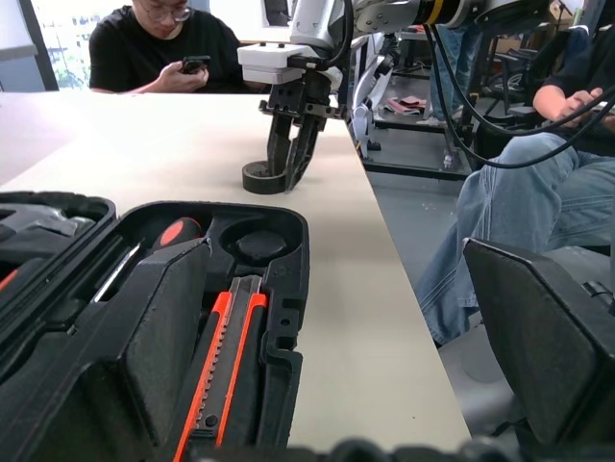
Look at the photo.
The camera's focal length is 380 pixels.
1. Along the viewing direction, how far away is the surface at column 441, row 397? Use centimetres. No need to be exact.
I'd say 18 cm.
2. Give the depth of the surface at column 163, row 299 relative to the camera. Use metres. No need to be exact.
About 0.07 m.
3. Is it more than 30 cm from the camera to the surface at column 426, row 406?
No.
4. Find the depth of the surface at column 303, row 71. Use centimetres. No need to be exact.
The depth is 33 cm.
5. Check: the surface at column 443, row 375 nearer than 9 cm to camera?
No.
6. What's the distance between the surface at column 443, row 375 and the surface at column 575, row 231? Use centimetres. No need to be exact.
About 91 cm.
